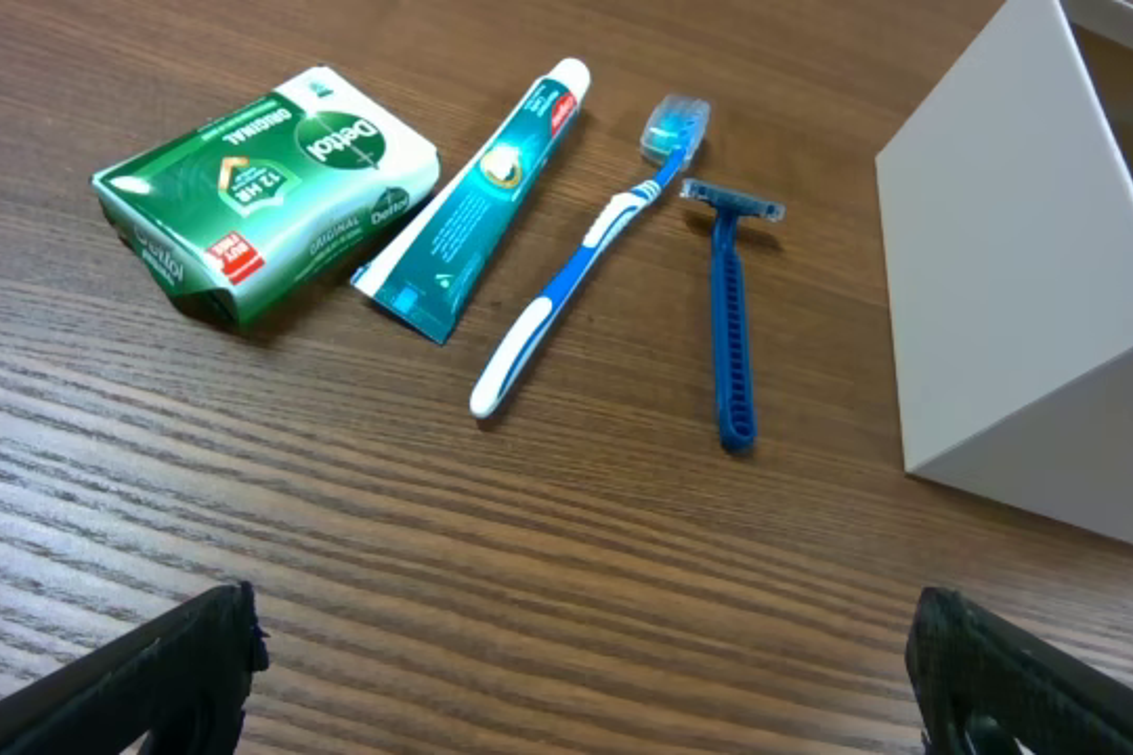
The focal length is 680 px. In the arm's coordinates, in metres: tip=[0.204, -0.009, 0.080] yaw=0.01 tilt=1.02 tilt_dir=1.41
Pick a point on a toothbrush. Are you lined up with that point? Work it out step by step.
Toothbrush: at (676, 126)
Going straight down, the gripper lands at: (477, 695)
Gap right in the picture: about 0.064 m
Gap up in the picture: about 0.228 m
Picture right, in the arm's axes = (cos(yaw), sin(yaw)) = (cos(0.01), sin(0.01)) = (1.000, 0.010)
Picture up, in the arm's axes = (-sin(yaw), cos(yaw)) = (-0.010, 1.000)
Move = gap right * picture right + gap up * picture up = 0.064 * (1.000, 0.010) + 0.228 * (-0.010, 1.000) = (0.062, 0.229) m
Target = tip + move = (0.204, -0.009) + (0.062, 0.229) = (0.266, 0.220) m
Distance to move = sqrt(0.062^2 + 0.229^2) = 0.237 m
Lined up (within 0.02 m)? 0.237 >= 0.02, so no
